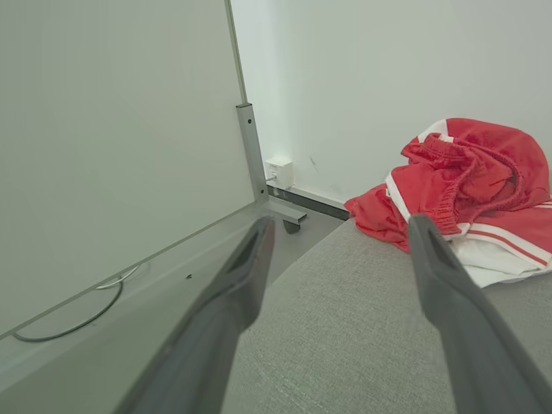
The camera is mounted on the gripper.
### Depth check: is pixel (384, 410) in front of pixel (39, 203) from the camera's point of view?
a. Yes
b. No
a.

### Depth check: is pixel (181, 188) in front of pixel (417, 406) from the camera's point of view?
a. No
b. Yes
a.

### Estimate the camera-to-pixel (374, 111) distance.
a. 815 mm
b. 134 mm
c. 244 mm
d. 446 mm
a.

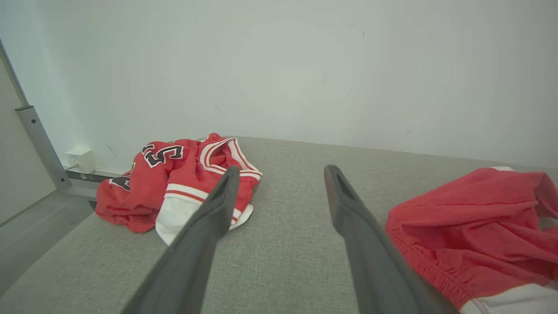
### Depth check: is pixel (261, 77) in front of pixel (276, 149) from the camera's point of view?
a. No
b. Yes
a.

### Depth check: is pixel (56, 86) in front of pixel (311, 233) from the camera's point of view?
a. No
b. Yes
a.

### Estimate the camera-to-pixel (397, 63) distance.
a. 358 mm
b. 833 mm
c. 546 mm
c.

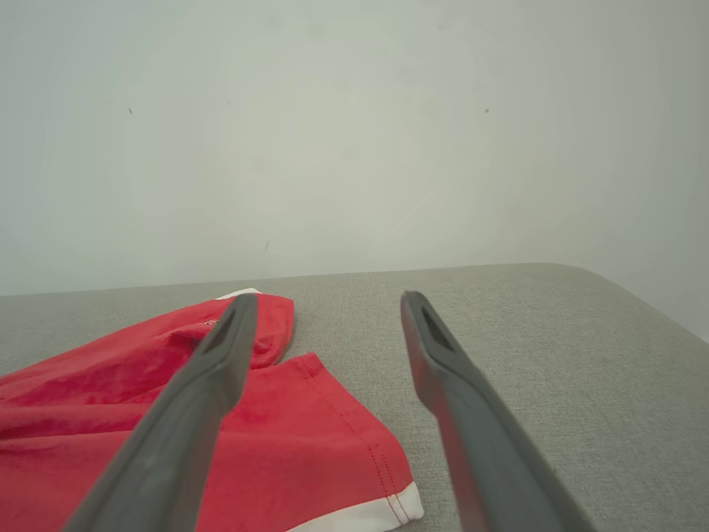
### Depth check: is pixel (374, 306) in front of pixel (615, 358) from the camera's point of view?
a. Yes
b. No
b.

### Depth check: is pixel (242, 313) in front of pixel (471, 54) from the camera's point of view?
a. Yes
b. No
a.

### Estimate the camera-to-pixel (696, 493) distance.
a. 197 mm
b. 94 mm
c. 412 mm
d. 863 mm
a.

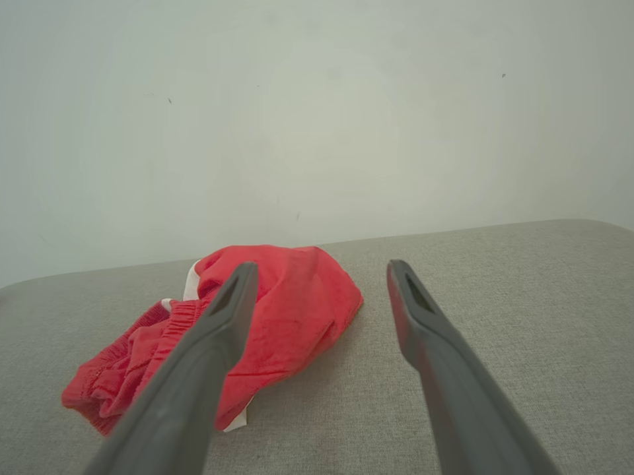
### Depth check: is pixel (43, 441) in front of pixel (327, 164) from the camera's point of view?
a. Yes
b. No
a.

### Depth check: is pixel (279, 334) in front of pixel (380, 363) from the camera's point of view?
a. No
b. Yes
b.

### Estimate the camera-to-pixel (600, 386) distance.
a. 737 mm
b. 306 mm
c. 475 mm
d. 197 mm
d.

